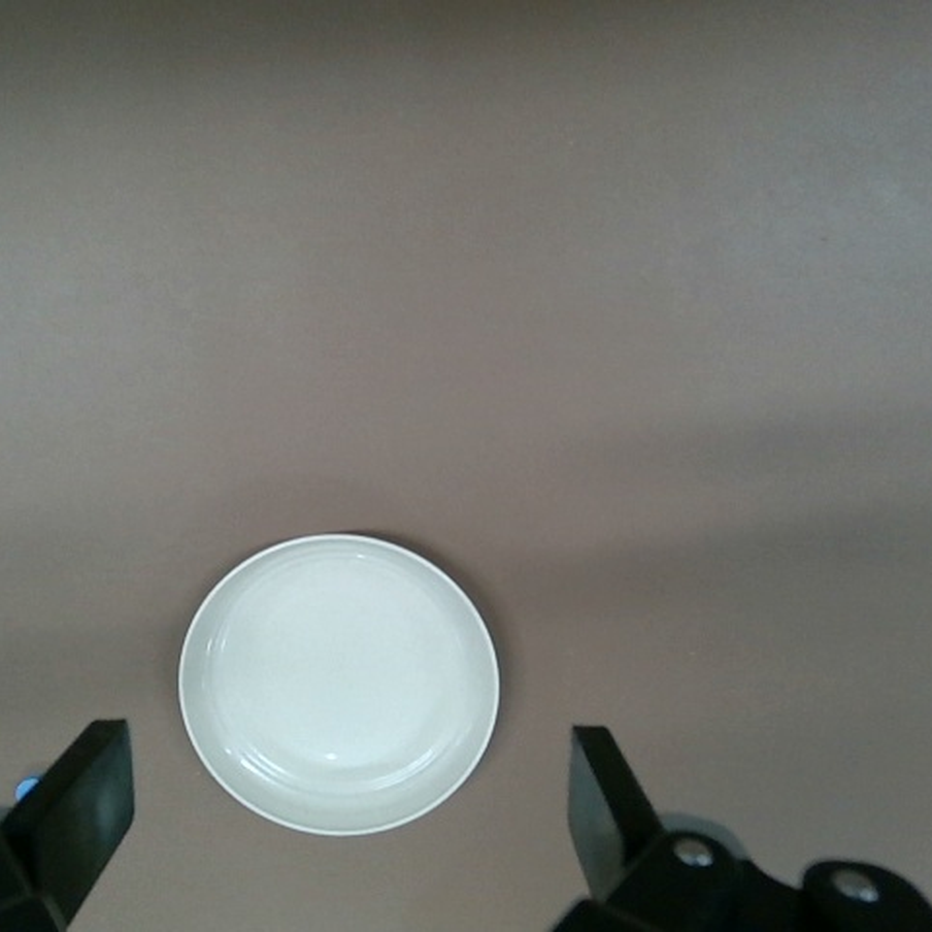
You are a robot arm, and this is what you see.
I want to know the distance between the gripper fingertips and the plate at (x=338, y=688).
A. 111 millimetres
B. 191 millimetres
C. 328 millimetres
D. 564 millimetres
C. 328 millimetres
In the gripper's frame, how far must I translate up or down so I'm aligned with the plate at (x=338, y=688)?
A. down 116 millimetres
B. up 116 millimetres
A. down 116 millimetres
